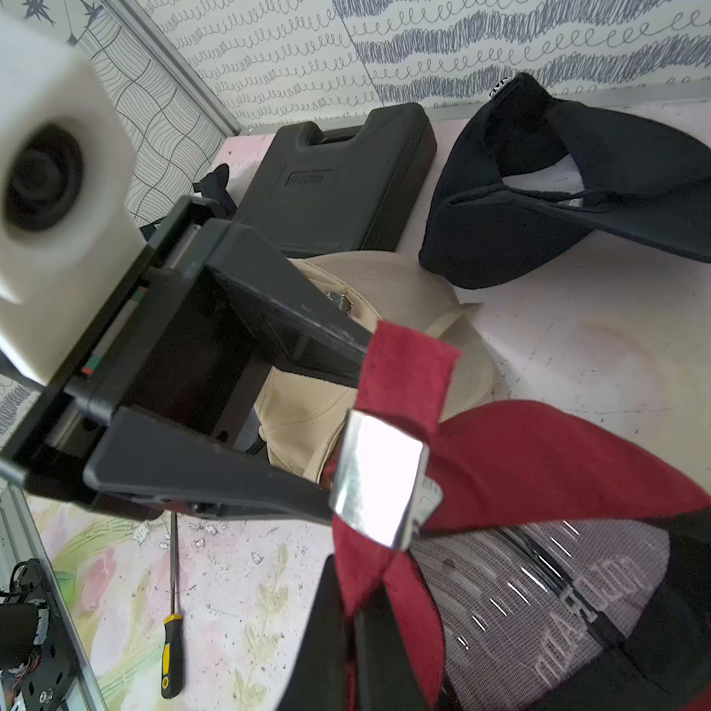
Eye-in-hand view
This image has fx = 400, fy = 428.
<question>Is the black cap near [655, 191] positioned to the left or right of the gripper in this frame?</question>
<answer>Right</answer>
<question>Figure out the distance from the fingertips to the silver buckle.</question>
<answer>0.032 meters</answer>
<question>From the tips of the fingers, how far forward along the approach axis is the black cap?</question>
<answer>0.247 meters</answer>
